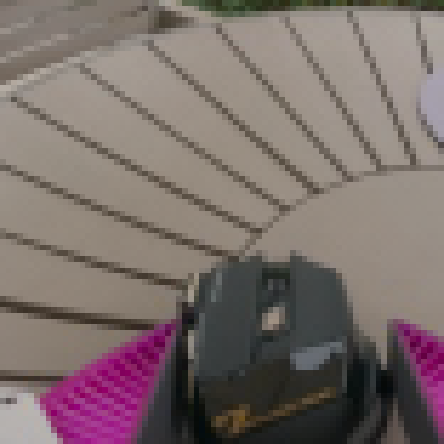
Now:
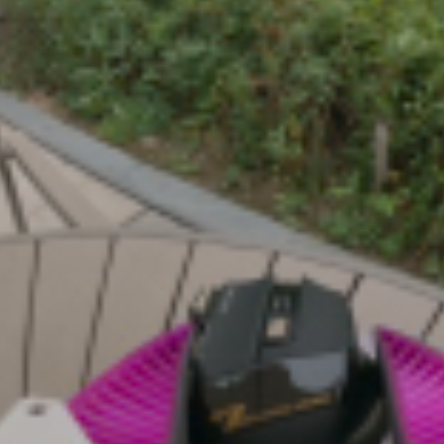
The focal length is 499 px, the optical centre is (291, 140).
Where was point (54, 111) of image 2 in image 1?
hidden
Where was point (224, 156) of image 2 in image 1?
hidden
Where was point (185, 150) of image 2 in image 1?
hidden
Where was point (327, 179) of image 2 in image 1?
hidden
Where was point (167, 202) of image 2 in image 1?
hidden
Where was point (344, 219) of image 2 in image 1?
hidden
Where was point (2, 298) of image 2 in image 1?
[275, 42]
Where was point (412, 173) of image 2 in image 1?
out of view
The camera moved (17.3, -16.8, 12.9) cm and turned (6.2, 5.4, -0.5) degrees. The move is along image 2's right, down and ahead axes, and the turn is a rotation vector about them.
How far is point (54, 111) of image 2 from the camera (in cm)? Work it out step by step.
Same point in image 1: hidden, so can't triangulate
Estimated depth ≈ 225.2 cm
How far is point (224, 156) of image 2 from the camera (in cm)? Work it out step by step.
Same point in image 1: hidden, so can't triangulate
Estimated depth ≈ 190.5 cm
